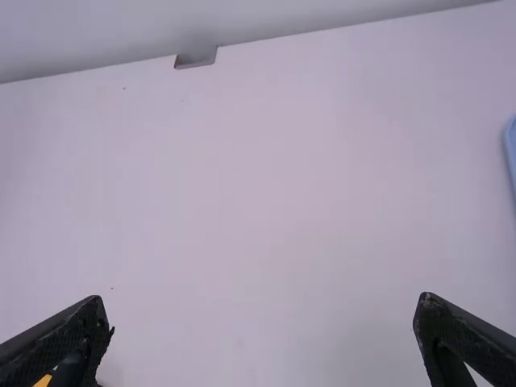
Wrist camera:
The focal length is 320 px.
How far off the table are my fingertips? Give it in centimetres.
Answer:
Approx. 19.8 centimetres.
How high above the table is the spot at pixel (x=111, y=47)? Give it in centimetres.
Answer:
Approx. 1.6 centimetres.
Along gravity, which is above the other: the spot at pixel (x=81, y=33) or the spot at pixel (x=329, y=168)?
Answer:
The spot at pixel (x=81, y=33).
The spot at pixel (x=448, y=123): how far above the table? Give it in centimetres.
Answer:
Approx. 0.0 centimetres.
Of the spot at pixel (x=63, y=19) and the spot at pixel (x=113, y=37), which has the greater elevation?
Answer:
The spot at pixel (x=63, y=19).
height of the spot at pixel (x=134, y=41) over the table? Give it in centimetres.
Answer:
Approx. 1.8 centimetres.
